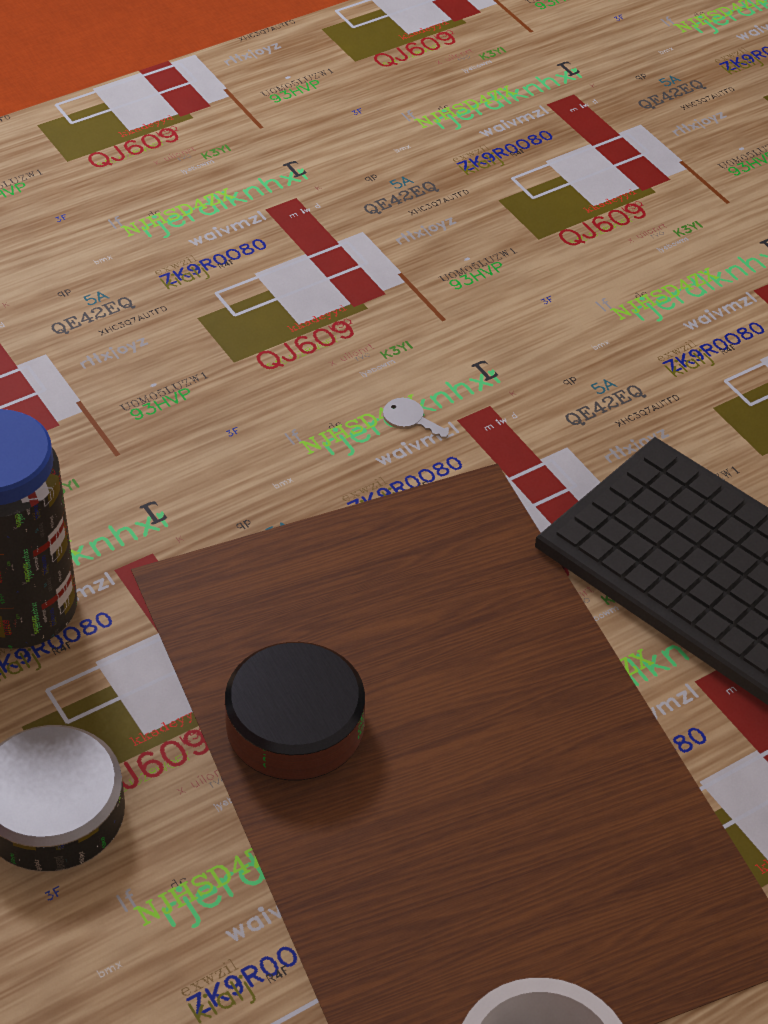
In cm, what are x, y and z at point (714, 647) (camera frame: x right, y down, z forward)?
(20.9, 8.6, 126.2)

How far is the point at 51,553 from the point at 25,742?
118mm

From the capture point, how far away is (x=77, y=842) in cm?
113.8

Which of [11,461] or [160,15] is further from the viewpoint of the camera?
[160,15]

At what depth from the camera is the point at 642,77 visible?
169.6cm

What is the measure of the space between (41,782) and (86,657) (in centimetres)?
12.5

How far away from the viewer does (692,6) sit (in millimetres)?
1770

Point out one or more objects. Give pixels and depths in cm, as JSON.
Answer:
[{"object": "can", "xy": [57, 798], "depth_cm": 114.9}]

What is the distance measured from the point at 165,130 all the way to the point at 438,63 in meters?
0.247

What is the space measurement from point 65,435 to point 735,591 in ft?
1.554

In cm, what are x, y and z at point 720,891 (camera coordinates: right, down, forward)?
(19.6, 22.1, 115.8)

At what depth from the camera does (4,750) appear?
117.0 cm

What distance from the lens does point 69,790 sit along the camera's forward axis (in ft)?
3.782

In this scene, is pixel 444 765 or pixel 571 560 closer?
pixel 444 765

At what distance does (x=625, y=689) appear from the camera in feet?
4.118

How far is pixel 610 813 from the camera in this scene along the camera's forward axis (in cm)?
119.2

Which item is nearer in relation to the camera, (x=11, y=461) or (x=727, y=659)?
(x=11, y=461)

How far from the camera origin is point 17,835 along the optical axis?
1133 millimetres
